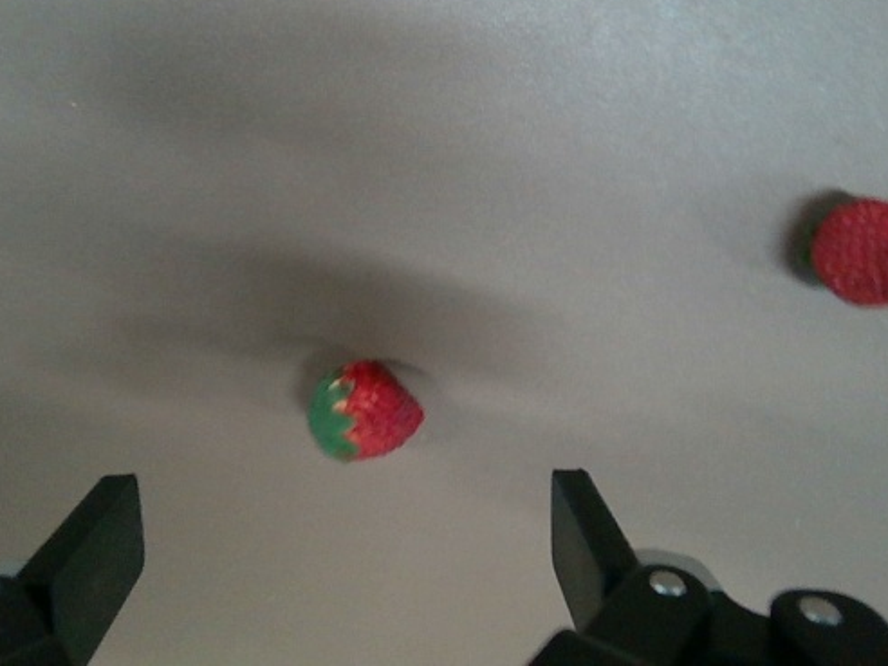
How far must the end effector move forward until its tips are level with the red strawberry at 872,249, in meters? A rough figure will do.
Approx. 0.03 m.

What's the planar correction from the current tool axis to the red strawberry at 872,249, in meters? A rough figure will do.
0.14 m right / 0.05 m up.

